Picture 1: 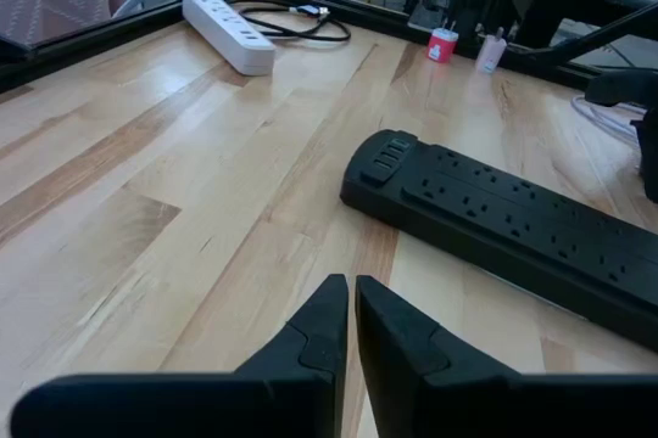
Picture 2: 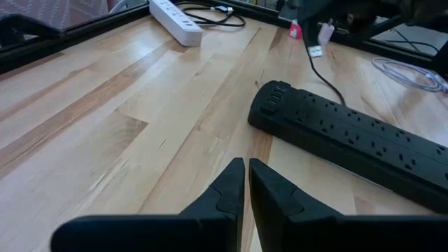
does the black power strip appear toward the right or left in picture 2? Right
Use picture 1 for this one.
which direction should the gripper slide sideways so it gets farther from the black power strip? Left
